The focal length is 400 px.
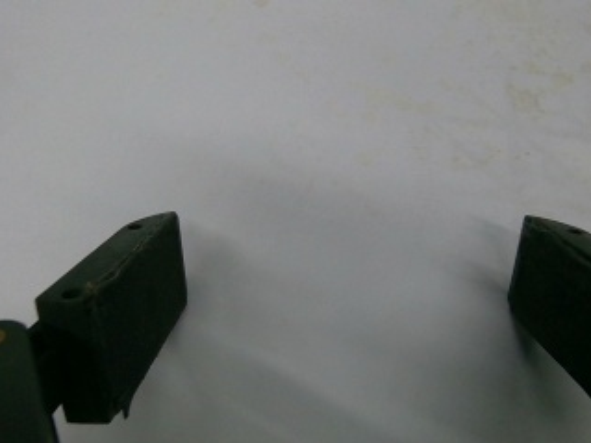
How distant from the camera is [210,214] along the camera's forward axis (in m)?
0.131

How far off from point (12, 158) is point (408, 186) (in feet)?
0.444

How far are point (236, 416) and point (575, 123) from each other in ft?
0.487

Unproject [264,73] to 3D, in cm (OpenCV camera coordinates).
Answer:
(-1.2, -5.5, 15.1)

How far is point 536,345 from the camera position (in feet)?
0.333

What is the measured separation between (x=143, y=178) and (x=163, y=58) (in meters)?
0.052

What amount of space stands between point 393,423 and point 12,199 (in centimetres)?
13.7

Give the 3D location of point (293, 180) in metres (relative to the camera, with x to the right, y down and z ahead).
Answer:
(0.000, -0.014, 0.134)

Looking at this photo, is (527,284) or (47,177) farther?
(47,177)

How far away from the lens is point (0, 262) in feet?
0.415

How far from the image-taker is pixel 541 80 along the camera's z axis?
14.5 centimetres

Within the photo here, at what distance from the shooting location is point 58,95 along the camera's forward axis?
151 millimetres

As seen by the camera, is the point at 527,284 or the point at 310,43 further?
the point at 310,43

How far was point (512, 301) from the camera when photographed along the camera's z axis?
0.351 feet

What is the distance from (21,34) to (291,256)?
141 mm

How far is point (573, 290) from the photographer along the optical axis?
0.076m

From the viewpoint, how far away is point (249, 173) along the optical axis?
136 millimetres

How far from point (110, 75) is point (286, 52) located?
0.220 ft

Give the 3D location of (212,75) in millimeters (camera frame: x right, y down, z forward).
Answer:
(-31, -55, 152)

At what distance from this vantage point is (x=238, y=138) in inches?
5.57
